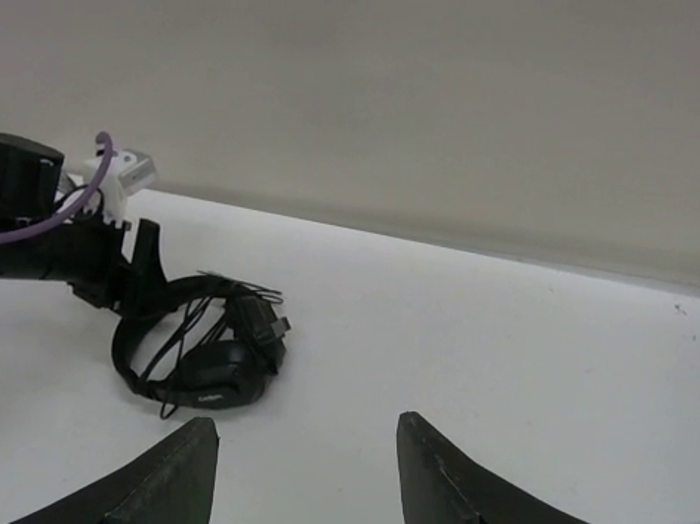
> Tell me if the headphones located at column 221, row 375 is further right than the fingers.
Nope.
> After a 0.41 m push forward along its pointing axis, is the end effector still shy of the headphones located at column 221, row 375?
Nope.
